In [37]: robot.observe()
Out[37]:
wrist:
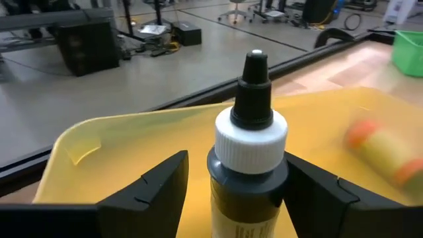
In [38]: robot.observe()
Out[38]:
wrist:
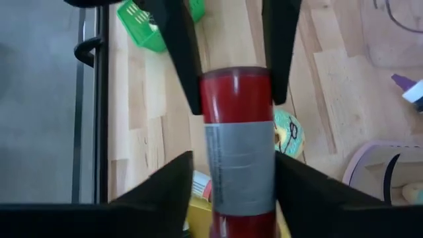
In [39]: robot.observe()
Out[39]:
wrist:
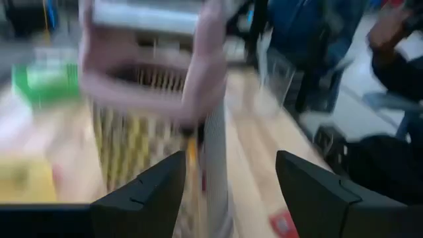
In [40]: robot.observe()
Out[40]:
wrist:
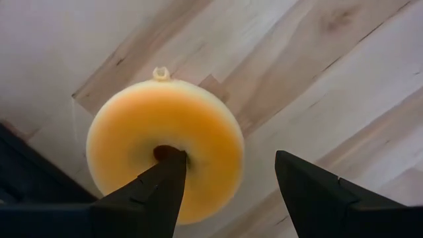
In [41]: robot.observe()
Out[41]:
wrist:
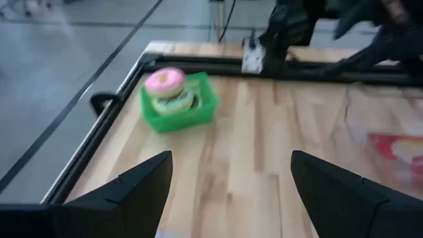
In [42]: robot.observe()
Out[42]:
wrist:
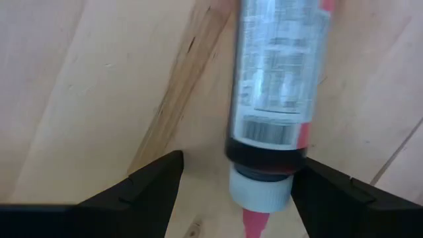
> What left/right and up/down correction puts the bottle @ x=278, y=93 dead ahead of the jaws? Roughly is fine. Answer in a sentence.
Slide 1 cm to the right and 4 cm up.
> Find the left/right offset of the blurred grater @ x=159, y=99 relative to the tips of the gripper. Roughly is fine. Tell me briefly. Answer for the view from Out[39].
5 cm to the left or so.
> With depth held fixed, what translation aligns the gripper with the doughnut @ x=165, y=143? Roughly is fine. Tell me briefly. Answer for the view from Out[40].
3 cm to the left and 1 cm up, roughly.
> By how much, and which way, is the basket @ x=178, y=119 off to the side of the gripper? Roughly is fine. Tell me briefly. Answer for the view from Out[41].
Looks like 8 cm to the left.
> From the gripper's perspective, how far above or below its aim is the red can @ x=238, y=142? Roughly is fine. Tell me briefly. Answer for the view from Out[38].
Looks like 2 cm up.
